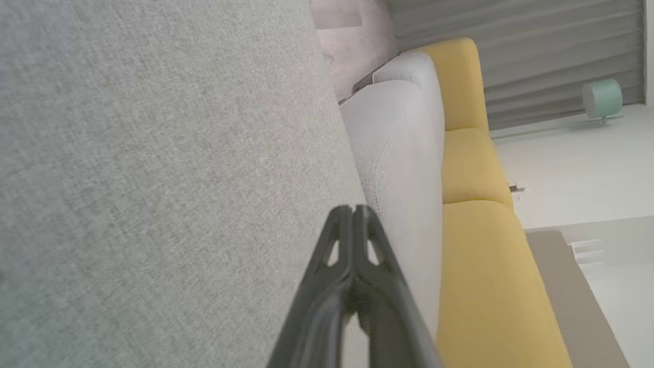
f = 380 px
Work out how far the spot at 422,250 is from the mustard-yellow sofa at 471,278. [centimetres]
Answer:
~49.6 centimetres
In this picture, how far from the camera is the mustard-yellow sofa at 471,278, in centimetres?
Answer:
It's roughly 118.5 centimetres from the lens.
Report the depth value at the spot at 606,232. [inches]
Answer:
69.6 inches.
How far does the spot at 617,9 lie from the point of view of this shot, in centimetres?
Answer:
About 288.4 centimetres.
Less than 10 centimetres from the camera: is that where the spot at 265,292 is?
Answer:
No.
